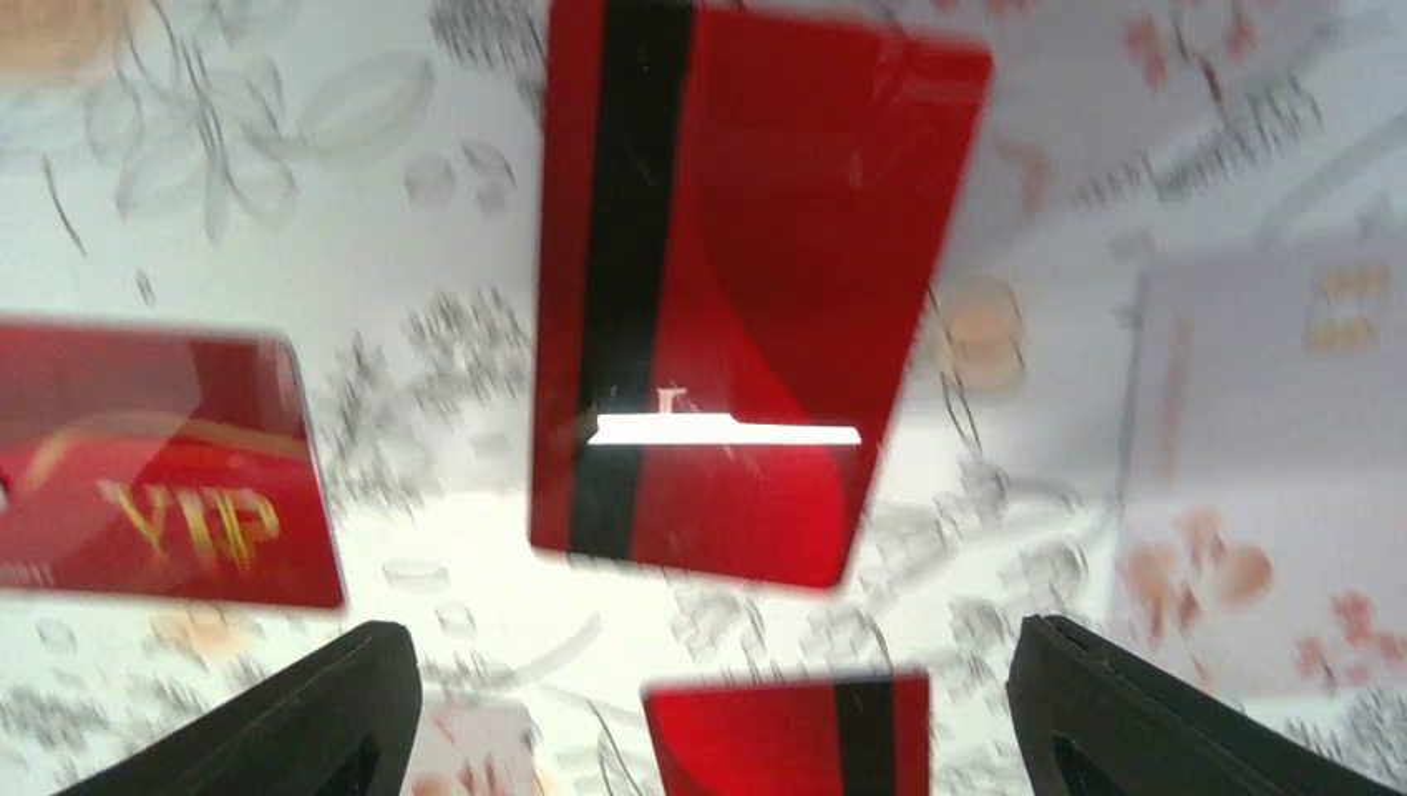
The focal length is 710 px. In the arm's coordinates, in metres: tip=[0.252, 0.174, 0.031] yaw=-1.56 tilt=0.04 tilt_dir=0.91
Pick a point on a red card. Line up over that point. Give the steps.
Red card: at (158, 473)
Where the gripper would land: (727, 545)
Error right in the picture ~ -0.094 m
Error up in the picture ~ 0.014 m
Picture right, in the arm's axes = (cos(yaw), sin(yaw)) = (cos(-1.56), sin(-1.56)) = (0.011, -1.000)
Picture up, in the arm's axes = (-sin(yaw), cos(yaw)) = (1.000, 0.011)
Move = error right * picture right + error up * picture up = -0.094 * (0.011, -1.000) + 0.014 * (1.000, 0.011) = (0.013, 0.094) m
Goal = tip + move = (0.252, 0.174) + (0.013, 0.094) = (0.265, 0.268) m
Distance to move = sqrt(0.013**2 + 0.094**2) = 0.095 m
Lined up to begin with (within 0.02 m)? 0.095 >= 0.02, so no
